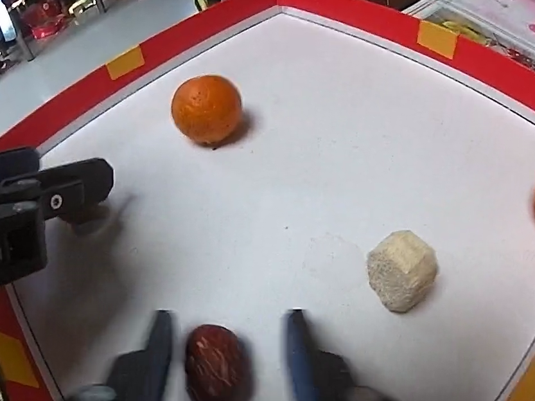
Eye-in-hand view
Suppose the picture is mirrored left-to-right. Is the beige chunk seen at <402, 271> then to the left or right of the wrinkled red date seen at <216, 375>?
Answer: left
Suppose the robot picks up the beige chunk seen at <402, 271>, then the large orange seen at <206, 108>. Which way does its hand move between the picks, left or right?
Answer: left
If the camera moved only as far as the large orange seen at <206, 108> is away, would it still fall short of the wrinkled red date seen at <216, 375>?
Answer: no
